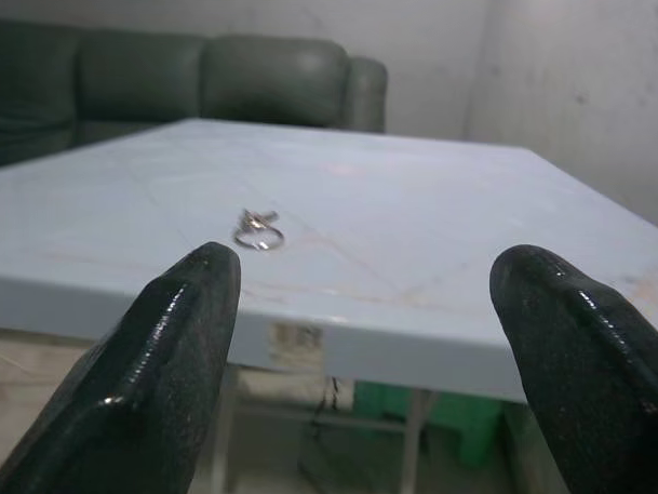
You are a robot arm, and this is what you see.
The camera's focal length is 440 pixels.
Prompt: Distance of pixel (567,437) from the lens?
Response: 7.3 centimetres

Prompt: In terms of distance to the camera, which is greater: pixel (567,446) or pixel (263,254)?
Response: pixel (263,254)

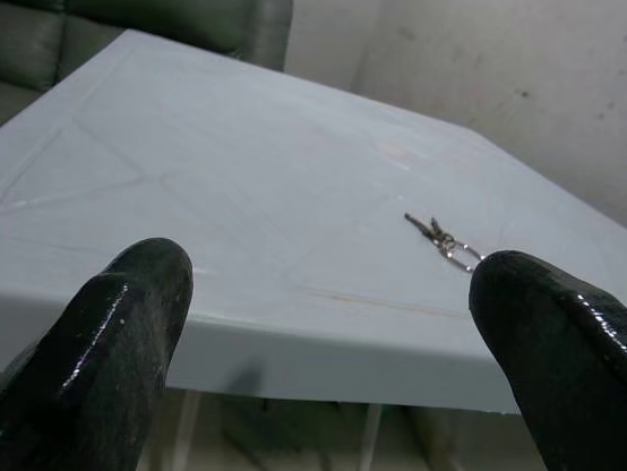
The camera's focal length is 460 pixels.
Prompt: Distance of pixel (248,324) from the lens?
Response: 20.0 centimetres

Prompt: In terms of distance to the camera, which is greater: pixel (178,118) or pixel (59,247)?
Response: pixel (178,118)

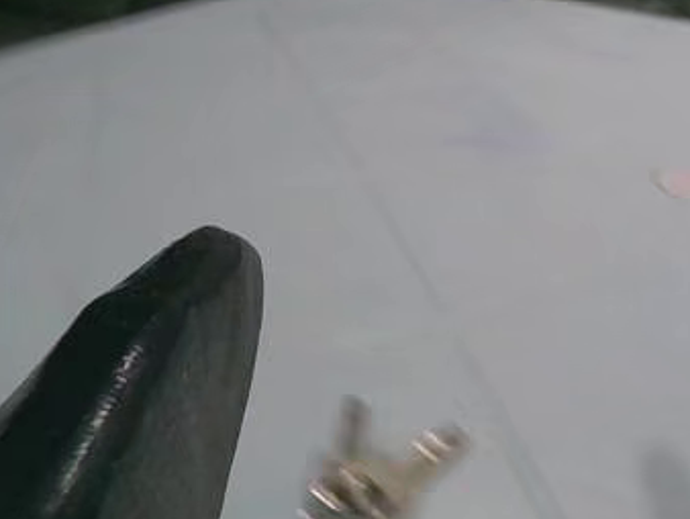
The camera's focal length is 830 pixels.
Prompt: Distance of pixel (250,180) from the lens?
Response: 34.3 centimetres

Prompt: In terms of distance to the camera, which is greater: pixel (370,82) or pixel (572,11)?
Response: pixel (572,11)

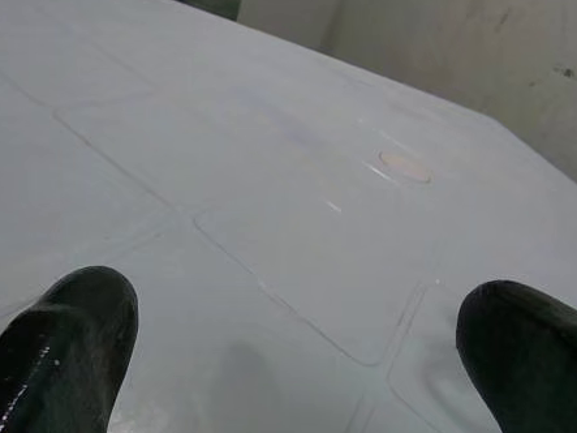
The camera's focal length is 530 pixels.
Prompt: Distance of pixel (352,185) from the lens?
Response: 37.6 centimetres

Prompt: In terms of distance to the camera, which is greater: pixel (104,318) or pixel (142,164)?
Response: pixel (142,164)

